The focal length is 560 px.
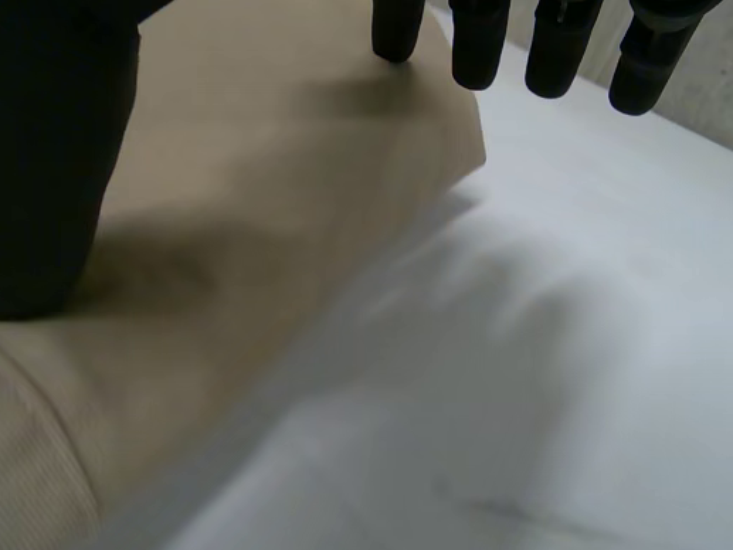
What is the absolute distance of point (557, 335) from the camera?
0.197 metres

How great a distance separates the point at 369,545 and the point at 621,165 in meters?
0.334

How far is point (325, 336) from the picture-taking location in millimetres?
167

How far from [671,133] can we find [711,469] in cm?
41.6

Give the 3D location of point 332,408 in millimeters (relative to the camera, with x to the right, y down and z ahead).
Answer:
(-9, 35, 146)

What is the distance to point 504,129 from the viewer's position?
36.2 centimetres

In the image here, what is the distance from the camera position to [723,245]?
1.004ft

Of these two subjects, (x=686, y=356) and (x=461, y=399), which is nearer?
(x=461, y=399)

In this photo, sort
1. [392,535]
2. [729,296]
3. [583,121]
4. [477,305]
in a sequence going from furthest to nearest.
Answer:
[583,121]
[729,296]
[477,305]
[392,535]

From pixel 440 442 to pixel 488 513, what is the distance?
2.1 centimetres

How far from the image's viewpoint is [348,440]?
0.139 meters

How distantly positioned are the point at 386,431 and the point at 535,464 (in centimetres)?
4.1

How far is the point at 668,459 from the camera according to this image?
0.529 feet

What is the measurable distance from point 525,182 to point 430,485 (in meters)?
0.208

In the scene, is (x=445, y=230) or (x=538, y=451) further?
(x=445, y=230)

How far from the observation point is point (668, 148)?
0.451 metres

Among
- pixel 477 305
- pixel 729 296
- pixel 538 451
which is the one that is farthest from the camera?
pixel 729 296

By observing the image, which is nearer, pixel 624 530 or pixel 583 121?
pixel 624 530

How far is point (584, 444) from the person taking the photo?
0.158 meters

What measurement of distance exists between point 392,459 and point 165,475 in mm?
53

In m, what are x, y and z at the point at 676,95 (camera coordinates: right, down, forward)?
(0.301, -0.174, 0.535)

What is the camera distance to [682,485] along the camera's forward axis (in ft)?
0.507

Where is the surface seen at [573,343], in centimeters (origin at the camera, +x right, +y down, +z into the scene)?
(7.3, 2.4, 19.6)
